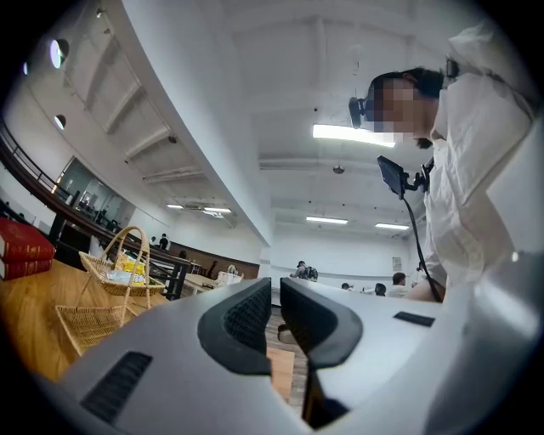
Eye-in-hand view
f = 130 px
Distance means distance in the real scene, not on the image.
direct distance point (359, 261)–point (164, 228)	8.78 metres
real distance point (157, 201) to point (218, 258)	4.05 metres
range to point (164, 228)	5.29 metres
closer: point (249, 240) or point (347, 206)	Point (347, 206)
camera depth of point (157, 201)	4.88 metres
point (336, 150) camera range	2.46 metres
d(point (347, 206), point (336, 150))	2.02 metres
closest to lens, point (218, 258) or point (359, 261)	Point (359, 261)
